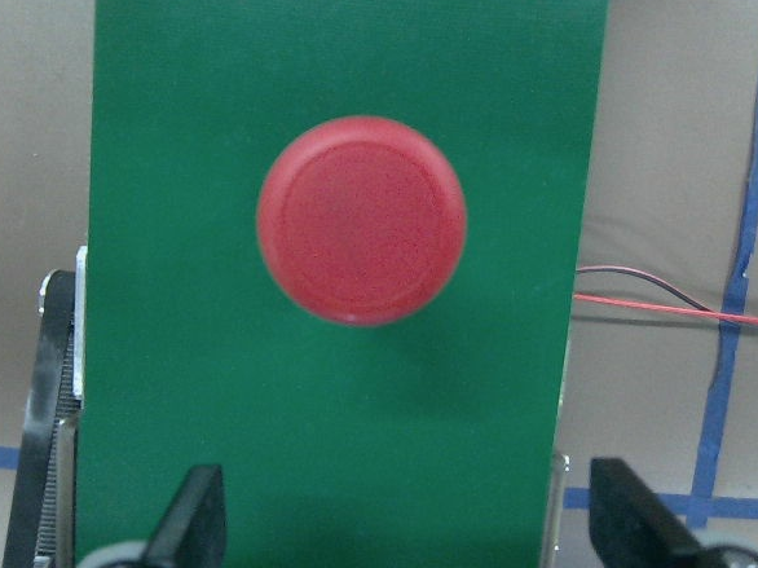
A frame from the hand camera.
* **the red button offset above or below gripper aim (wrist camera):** Up: 7.2 centimetres.
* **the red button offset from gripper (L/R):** Left: 1.1 centimetres.
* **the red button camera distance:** 14.7 centimetres.
